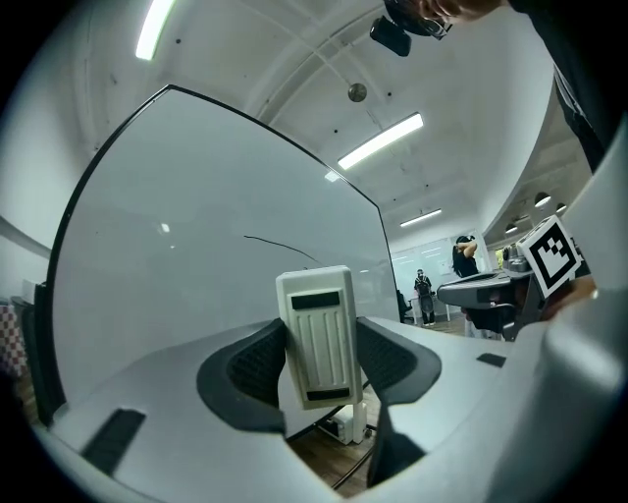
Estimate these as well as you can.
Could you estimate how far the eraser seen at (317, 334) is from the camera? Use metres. The camera is 0.09 meters from the eraser seen at (317, 334).
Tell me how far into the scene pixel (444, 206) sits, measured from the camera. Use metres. 4.27 meters or so.
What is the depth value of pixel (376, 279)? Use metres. 0.68 meters from the camera.
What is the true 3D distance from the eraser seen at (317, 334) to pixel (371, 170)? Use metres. About 3.83 meters, straight-line.
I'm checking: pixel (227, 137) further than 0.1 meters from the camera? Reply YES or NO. YES
